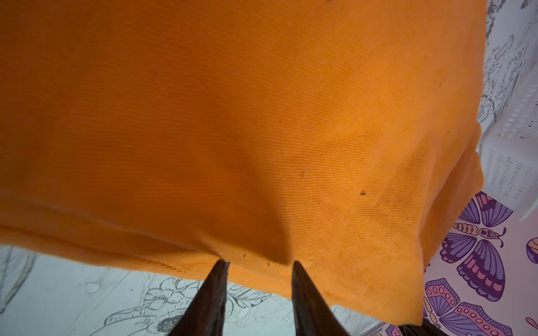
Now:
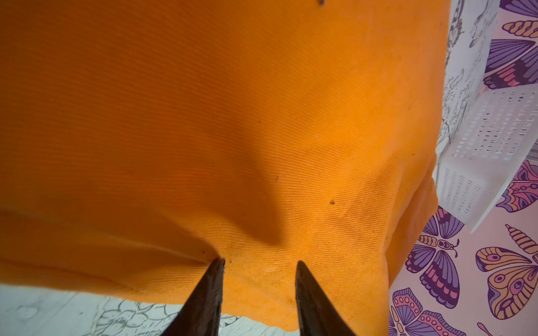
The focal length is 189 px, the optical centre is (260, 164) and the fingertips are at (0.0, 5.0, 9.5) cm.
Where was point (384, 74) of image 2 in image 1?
[407, 54]
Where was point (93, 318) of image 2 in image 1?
[141, 294]
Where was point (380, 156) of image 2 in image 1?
[411, 139]
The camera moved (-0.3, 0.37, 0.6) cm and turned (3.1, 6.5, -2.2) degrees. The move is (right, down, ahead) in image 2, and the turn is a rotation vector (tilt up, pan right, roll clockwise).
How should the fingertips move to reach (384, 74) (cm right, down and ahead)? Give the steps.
Same point in image 1: (407, 54)
Lens distortion: small
Corrected for the turn = (407, 54) rotated by (-3.1, -6.5, 2.2) degrees = (375, 80)
Parallax in x = 375 - 384 = -9 px, too small to triangulate
Depth by eye ≈ 9.1 cm
Right of the camera ≈ 6.0 cm
Down from the camera ≈ -4.1 cm
From the fingertips = (right, down, depth) - fingertips = (6.0, -4.1, 9.1) - (0.0, 5.0, 9.5) = (6.0, -9.1, -0.4) cm
Between the fingers? no
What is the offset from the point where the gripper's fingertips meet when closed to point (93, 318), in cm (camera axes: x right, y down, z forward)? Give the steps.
Same point in image 1: (141, 294)
Lens distortion: small
Corrected for the turn = (141, 294) rotated by (-3.1, -6.5, 2.2) degrees = (97, 316)
Parallax in x = 97 - 93 = 4 px, too small to triangulate
Depth by eye ≈ 9.4 cm
Right of the camera ≈ -8.3 cm
Down from the camera ≈ 7.2 cm
From the fingertips = (right, down, depth) - fingertips = (-8.3, 7.2, 9.4) - (0.0, 5.0, 9.5) = (-8.3, 2.2, -0.1) cm
Between the fingers? no
